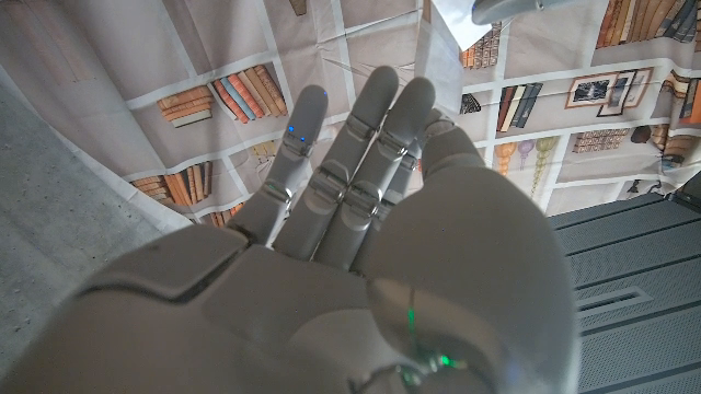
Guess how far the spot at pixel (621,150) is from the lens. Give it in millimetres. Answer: 703
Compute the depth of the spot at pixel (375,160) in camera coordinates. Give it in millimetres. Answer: 112
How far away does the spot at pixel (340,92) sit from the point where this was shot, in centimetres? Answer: 58.1
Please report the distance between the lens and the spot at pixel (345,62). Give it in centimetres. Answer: 55.1
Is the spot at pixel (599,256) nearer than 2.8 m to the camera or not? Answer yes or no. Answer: yes
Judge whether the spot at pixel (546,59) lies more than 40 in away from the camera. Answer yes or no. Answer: no
